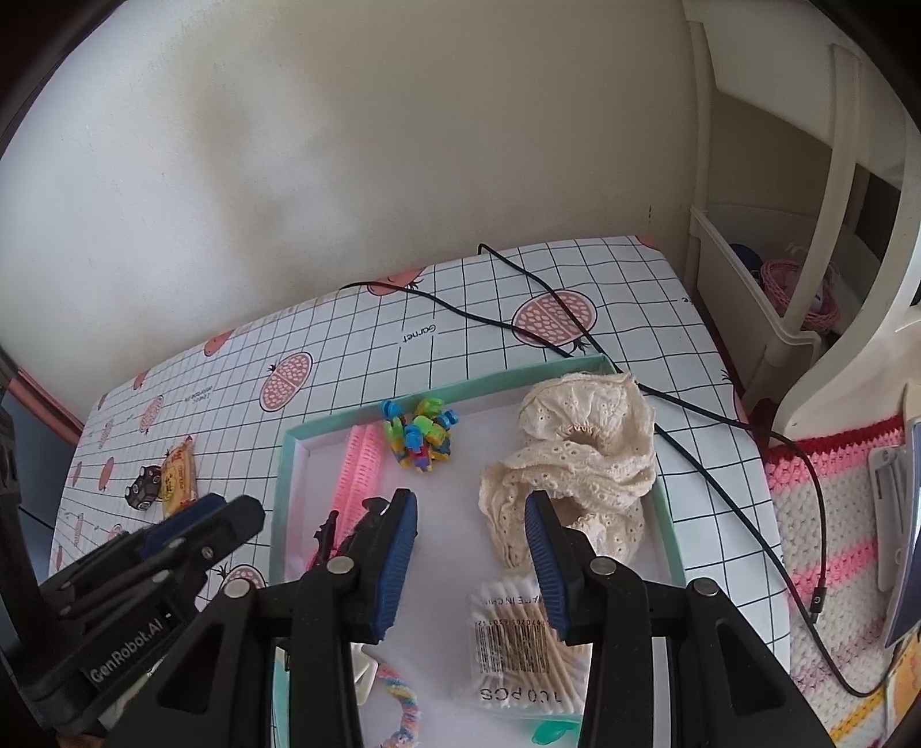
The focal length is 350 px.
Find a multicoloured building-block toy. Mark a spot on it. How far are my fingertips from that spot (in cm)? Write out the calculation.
Where the fingertips would meet: at (470, 503), depth: about 12.9 cm
Multicoloured building-block toy: at (417, 440), depth: about 20.1 cm
Forward = object depth - fingertip depth = 20.1 - 12.9 = 7.2 cm
Right of the fingertips: about -2.9 cm
Down from the fingertips: about -1.7 cm
Distance = sqrt(forward^2 + right^2 + down^2) = sqrt(7.2^2 + (-2.9)^2 + (-1.7)^2) = 7.9 cm
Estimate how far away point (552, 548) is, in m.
0.083
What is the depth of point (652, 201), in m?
0.327
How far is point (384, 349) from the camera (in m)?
0.306
